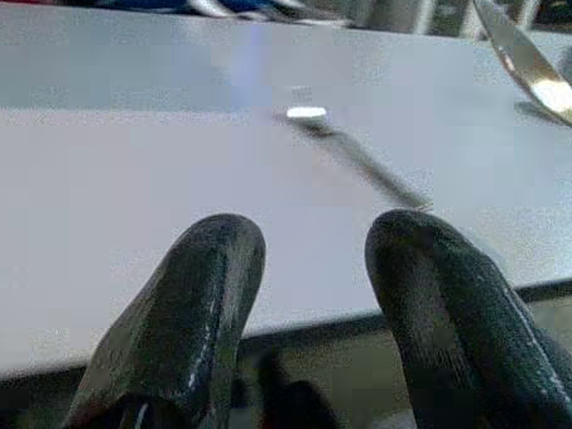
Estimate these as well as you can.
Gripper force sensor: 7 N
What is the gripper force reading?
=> 7 N
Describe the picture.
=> A robot gripper's two dark fingers reach over a white table with shiny metal utensils on it.
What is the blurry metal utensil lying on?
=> A white tabletop.
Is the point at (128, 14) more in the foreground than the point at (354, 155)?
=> no
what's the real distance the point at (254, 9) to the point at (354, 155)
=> about 620 mm
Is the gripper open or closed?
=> The gripper is open.
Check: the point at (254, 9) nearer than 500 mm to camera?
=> no
